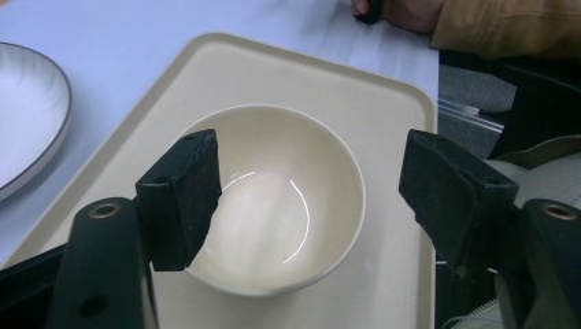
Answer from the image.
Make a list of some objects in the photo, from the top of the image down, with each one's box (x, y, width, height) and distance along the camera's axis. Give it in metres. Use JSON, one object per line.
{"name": "beige tray", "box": [4, 34, 432, 295], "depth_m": 0.209}
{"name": "white plate", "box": [0, 44, 71, 156], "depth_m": 0.256}
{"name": "cream bowl", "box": [182, 106, 184, 190], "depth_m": 0.231}

